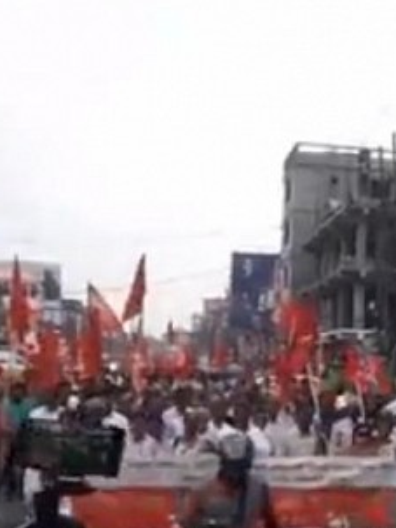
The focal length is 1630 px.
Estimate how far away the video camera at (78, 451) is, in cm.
609.8
